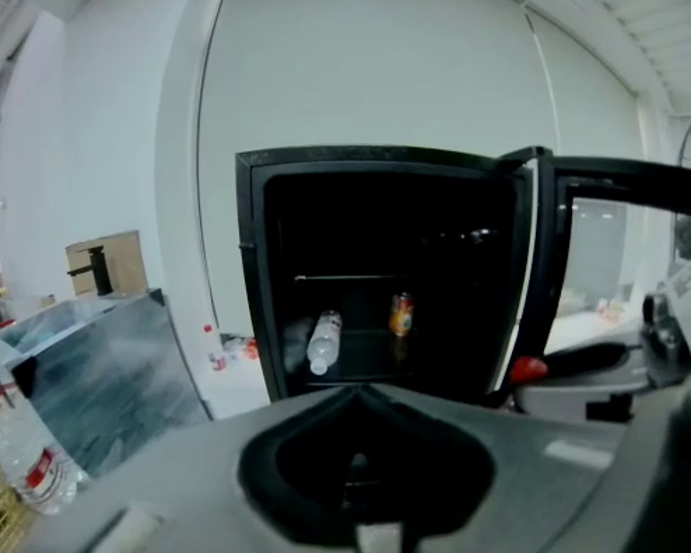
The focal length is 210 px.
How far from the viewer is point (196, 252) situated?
0.774 metres

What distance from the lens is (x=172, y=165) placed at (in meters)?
0.595

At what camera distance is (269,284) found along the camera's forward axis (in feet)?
0.821

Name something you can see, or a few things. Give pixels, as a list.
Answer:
- fridge (382,263)

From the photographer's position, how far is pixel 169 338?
61.7 cm

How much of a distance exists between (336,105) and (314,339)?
816mm

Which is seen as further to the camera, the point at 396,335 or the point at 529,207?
the point at 396,335

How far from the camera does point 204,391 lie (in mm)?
742

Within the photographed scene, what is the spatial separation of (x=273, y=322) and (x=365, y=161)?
8.80 inches

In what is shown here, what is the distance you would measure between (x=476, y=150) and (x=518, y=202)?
2.425 ft

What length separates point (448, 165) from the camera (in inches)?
8.58

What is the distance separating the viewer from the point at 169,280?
2.056ft

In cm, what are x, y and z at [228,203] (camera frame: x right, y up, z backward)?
(-46.7, 29.4, -76.7)

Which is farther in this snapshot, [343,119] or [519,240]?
[343,119]

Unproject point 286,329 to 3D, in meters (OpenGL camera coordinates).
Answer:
(-0.087, -0.078, -0.298)

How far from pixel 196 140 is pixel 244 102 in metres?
0.247

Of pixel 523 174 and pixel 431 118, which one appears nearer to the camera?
pixel 523 174

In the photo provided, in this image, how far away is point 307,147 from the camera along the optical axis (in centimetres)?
21.4
